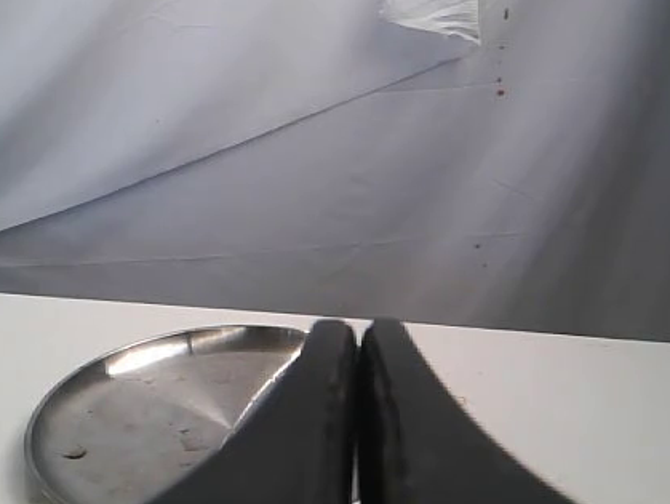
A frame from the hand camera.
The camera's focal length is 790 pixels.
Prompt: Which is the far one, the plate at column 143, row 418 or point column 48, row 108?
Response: point column 48, row 108

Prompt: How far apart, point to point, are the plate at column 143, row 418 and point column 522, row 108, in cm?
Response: 82.3cm

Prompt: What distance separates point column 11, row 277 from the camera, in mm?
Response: 1325mm

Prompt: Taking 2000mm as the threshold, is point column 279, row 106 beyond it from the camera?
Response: no

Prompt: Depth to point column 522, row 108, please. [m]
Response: 1.189m

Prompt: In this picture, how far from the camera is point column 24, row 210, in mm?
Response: 1278mm

